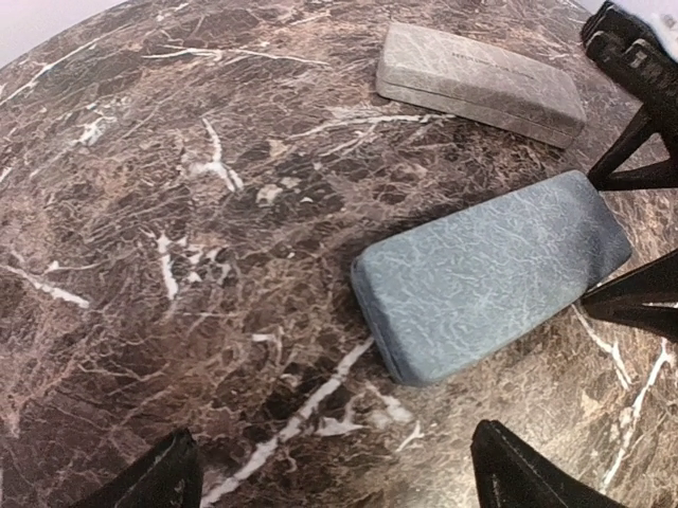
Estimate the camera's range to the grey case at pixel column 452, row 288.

about 0.149 meters

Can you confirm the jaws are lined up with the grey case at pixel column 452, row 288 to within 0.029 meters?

no

